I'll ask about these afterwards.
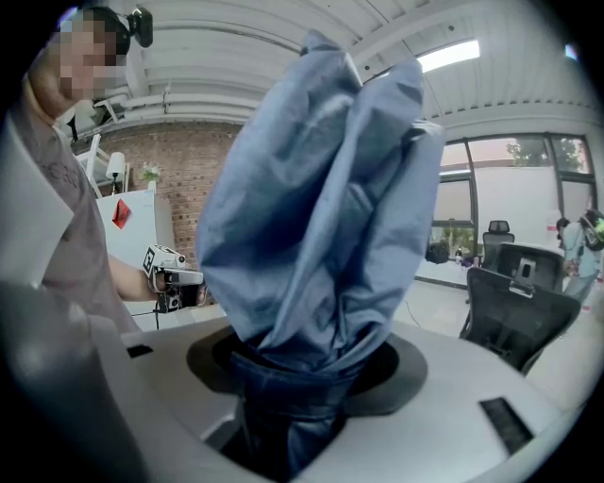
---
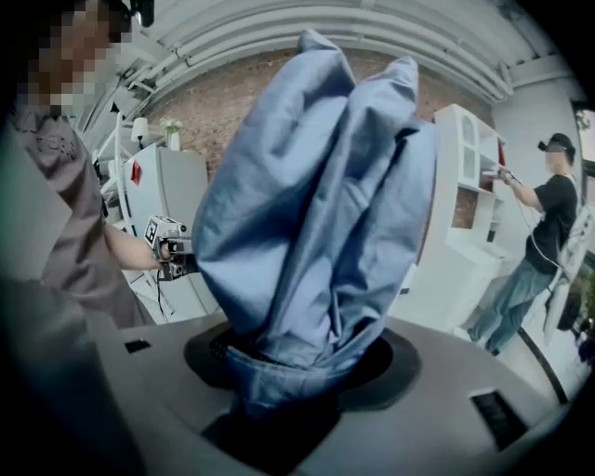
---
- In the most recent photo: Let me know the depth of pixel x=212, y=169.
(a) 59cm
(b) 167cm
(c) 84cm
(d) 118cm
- (d)
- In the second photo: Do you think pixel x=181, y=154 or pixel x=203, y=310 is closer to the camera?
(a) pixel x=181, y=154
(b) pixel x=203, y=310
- (a)
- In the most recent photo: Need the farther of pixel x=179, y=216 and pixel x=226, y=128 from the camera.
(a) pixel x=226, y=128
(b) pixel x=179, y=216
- (a)
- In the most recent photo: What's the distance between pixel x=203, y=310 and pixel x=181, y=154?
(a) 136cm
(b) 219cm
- (a)
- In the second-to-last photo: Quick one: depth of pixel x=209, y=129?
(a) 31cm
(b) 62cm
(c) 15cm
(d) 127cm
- (d)
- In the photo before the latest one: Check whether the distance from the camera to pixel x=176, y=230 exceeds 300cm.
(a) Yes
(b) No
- (b)
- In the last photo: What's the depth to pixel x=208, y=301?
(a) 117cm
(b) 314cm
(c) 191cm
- (a)
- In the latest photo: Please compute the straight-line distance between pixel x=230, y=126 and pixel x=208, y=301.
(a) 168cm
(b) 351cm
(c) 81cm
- (a)
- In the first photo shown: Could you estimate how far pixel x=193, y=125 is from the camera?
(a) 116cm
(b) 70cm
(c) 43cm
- (a)
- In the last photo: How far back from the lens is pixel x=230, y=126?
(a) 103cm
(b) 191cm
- (a)
